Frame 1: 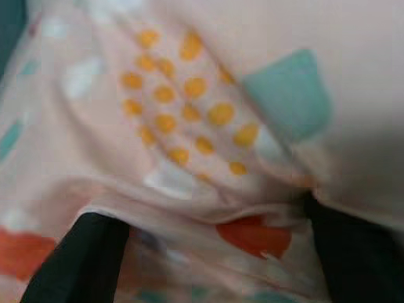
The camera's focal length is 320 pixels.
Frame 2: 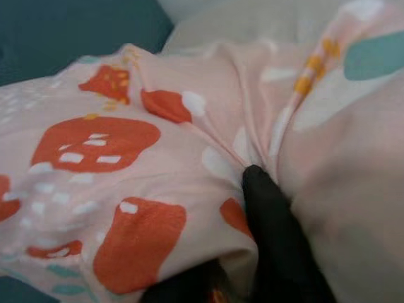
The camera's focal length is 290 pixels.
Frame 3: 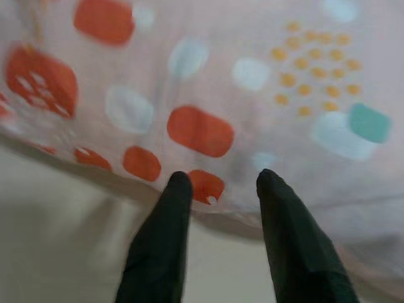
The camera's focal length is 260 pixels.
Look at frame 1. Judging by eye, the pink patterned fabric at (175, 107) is 8.8 centimeters from the camera.
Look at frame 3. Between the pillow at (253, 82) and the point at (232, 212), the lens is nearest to the pillow at (253, 82).
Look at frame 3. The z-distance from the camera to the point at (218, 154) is 14.5 centimeters.
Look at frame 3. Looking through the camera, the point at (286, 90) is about 13.6 centimeters away.
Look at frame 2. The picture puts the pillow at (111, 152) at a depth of 8.8 centimeters.
